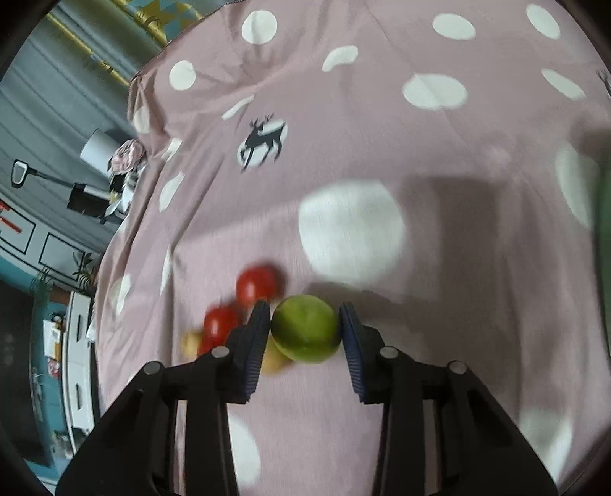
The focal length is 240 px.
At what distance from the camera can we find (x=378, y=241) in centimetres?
12.8

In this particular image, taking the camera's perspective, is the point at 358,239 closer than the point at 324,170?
Yes

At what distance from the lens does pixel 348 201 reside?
0.419 feet

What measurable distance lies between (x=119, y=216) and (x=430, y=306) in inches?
29.59

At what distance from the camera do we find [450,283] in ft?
0.344

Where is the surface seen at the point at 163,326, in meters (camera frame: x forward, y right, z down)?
(0.167, -0.123, 0.067)

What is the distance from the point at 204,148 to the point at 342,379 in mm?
353

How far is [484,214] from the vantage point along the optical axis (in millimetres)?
95

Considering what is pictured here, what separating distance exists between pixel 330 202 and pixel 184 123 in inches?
17.43

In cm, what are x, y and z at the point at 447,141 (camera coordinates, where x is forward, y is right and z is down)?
(13.6, 10.4, -7.9)

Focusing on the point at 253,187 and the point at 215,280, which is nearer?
the point at 215,280

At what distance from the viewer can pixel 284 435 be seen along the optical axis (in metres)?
0.113

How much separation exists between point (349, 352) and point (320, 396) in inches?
1.94

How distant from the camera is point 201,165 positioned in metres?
0.290

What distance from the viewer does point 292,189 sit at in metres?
0.185

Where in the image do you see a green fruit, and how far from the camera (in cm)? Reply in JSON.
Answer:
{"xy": [306, 329], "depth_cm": 9.9}

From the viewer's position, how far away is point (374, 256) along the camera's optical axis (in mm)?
131

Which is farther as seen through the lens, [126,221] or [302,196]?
[126,221]
